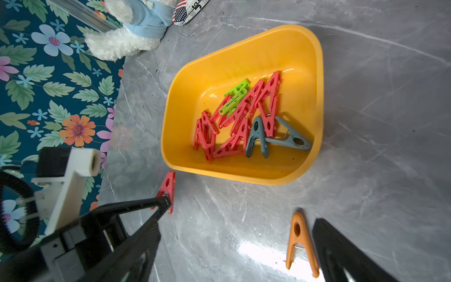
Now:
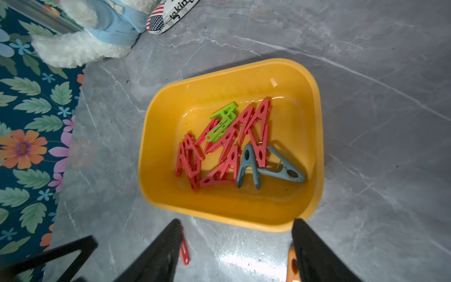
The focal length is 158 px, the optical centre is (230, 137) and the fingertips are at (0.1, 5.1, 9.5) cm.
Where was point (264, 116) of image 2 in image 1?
[273, 89]
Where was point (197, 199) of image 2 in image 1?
[211, 167]
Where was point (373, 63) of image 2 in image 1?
[392, 24]
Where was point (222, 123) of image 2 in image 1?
[234, 98]
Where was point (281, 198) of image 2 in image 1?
[288, 167]
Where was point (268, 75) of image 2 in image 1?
[276, 46]
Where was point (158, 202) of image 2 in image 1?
[176, 165]
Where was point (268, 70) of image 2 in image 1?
[276, 40]
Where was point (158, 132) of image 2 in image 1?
[178, 110]
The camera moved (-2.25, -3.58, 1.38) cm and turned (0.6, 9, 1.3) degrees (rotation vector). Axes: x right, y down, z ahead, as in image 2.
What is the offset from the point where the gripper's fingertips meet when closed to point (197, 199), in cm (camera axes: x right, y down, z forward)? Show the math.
In image 1: (211, 167)
Lens distortion: small
Corrected for the turn = (211, 167) rotated by (-0.6, -9, -1.3) degrees = (186, 170)
Shift in y = 170 - 199 = -29 px
Pixels from centre = 170 - 137 = 33 px
Depth = (focal length × move down - pixels from centre × move ahead) / shift = (158 × (-3.58) - 33 × 1.38) / (-29) = (-565.64 - 45.54) / (-29) = -611.18 / (-29) = 21.1 cm
Right of the camera ≈ -4.5 cm
Down from the camera ≈ 7.7 cm
From the fingertips = (right, down, depth) - fingertips = (-4.5, 7.7, 21.1) - (0.1, 5.1, 9.5) = (-4.6, 2.6, 11.6) cm
Is that point where the fingertips would close? no
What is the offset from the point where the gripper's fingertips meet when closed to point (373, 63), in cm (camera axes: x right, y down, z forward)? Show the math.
In image 1: (392, 24)
Lens distortion: small
Corrected for the turn = (392, 24) rotated by (-0.6, -9, -1.3) degrees = (345, 38)
Shift in x = 345 - 373 = -28 px
Pixels from centre = 345 - 230 = 115 px
Depth = (focal length × move right - pixels from centre × move ahead) / shift = (158 × (-2.25) - 115 × 1.38) / (-28) = (-355.5 - 158.7) / (-28) = -514.2 / (-28) = 18.4 cm
Right of the camera ≈ 16.6 cm
Down from the camera ≈ -8.1 cm
From the fingertips = (right, down, depth) - fingertips = (16.6, -8.1, 18.4) - (0.1, 5.1, 9.5) = (16.5, -13.2, 8.9) cm
Is that point where the fingertips would close? no
